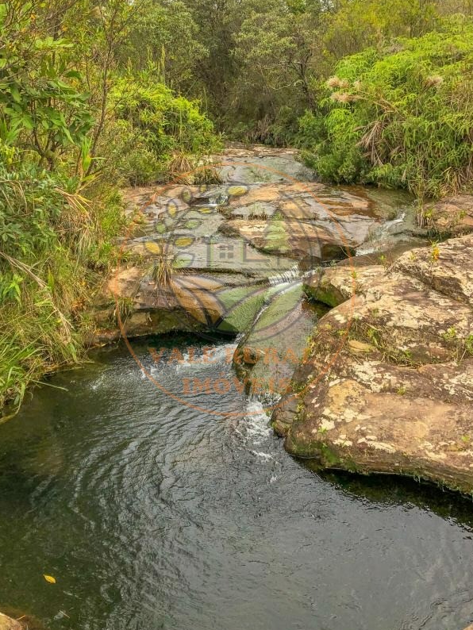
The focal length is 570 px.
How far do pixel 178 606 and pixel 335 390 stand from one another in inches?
71.1

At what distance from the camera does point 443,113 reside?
325 inches

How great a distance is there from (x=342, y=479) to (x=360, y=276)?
7.64 feet

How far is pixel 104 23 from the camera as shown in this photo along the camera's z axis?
5295 mm

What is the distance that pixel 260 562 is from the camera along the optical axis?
3.24 metres

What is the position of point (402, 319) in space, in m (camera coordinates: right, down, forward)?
(1.28, 0.03, 4.41)

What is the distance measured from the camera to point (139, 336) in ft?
19.1

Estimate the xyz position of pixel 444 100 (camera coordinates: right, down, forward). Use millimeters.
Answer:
(3116, -3224, 8398)

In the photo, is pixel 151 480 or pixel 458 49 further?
pixel 458 49

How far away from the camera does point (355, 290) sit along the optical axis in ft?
17.6

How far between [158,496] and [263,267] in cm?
339

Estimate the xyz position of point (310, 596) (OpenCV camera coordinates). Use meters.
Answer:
(0.38, 1.45, 3.02)

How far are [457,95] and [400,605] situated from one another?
24.4 feet

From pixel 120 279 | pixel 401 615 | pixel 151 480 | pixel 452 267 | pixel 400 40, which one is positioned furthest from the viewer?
pixel 400 40

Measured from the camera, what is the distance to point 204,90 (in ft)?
58.8

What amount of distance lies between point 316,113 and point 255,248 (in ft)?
23.4

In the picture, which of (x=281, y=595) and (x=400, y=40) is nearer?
(x=281, y=595)

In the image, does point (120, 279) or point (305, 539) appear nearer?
point (305, 539)

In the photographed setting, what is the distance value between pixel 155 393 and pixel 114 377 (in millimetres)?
461

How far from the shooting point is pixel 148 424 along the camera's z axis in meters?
4.52

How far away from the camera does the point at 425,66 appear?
354 inches

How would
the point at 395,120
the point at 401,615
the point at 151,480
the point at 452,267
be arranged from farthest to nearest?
1. the point at 395,120
2. the point at 452,267
3. the point at 151,480
4. the point at 401,615

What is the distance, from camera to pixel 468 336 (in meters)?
4.20
